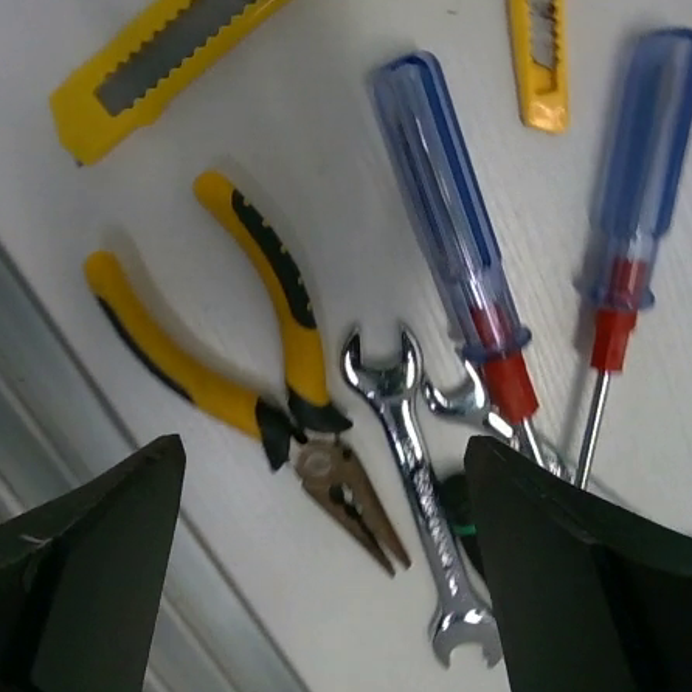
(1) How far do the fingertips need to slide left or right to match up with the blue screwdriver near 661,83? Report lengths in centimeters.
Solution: 9.9 centimeters to the right.
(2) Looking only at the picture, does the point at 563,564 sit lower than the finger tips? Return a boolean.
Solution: True.
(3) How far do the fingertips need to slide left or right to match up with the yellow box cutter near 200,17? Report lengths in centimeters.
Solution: 3.4 centimeters to the left.
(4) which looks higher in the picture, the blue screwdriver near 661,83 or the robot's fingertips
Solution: The blue screwdriver near 661,83.
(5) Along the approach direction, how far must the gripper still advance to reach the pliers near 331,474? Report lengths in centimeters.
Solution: ~3.3 centimeters.
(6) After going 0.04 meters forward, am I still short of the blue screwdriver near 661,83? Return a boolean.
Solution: True
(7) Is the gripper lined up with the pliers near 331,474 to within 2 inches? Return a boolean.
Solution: False
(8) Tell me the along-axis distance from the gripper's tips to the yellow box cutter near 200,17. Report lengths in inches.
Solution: ~4.2 inches.
